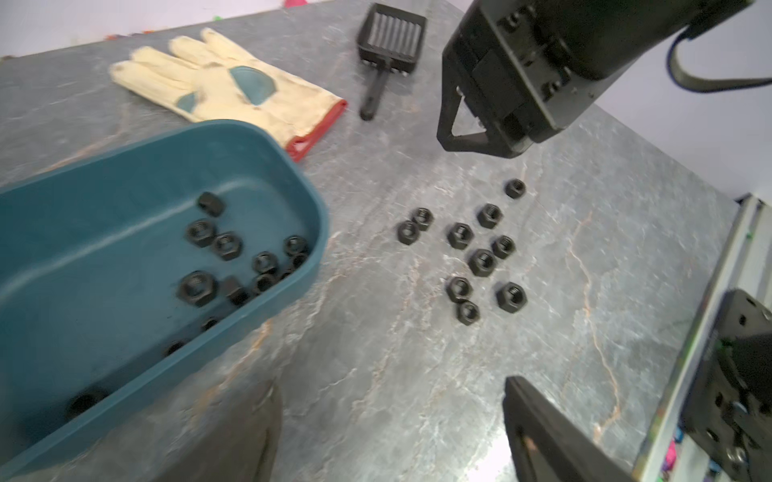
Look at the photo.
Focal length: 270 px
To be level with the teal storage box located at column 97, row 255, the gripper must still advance 0.133 m.
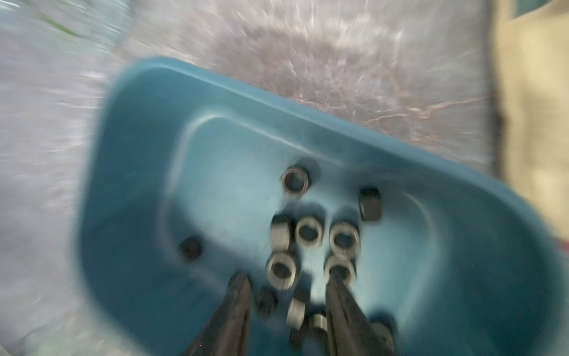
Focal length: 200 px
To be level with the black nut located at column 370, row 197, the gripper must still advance 0.049 m.
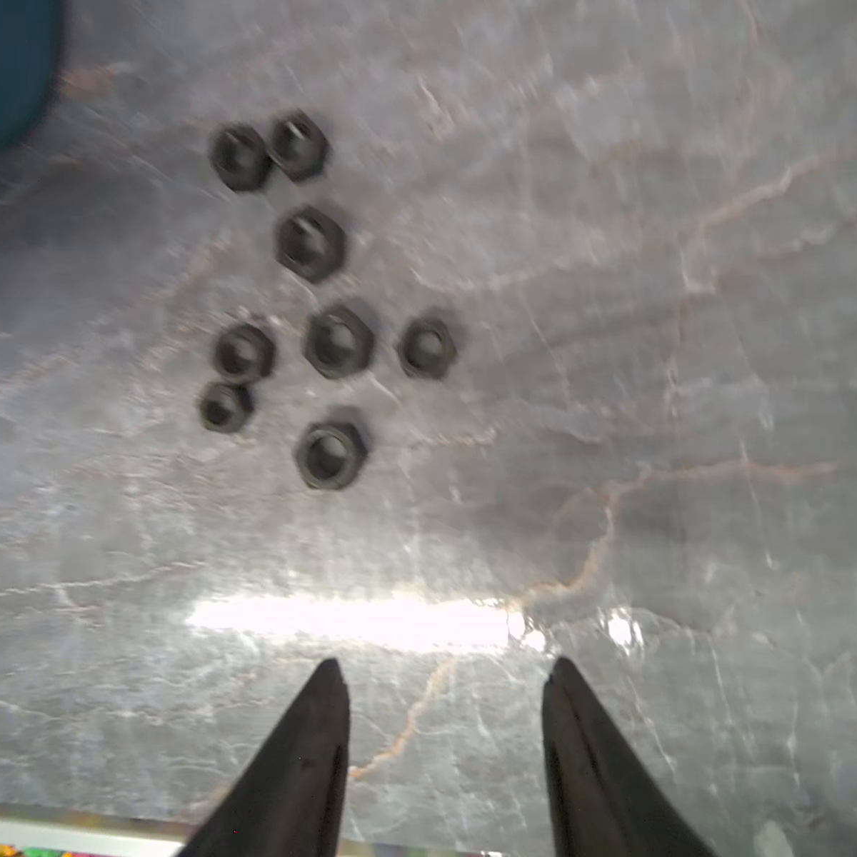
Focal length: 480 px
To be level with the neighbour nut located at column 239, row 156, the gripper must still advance 0.148 m.
